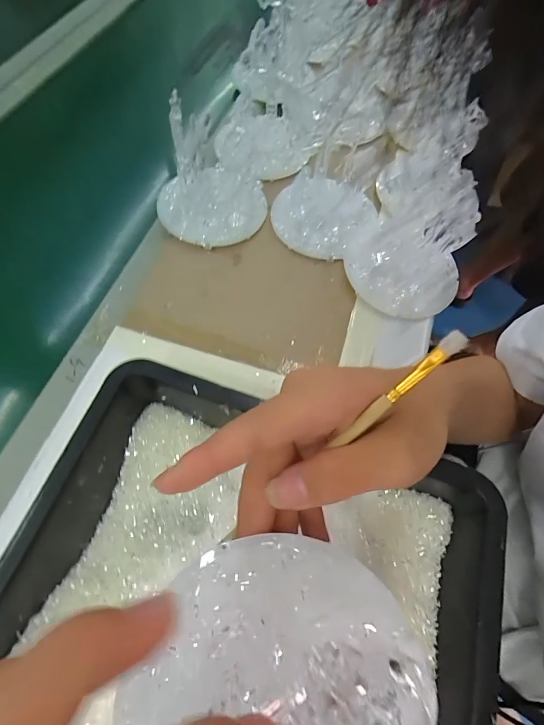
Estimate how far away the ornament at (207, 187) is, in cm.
40.5
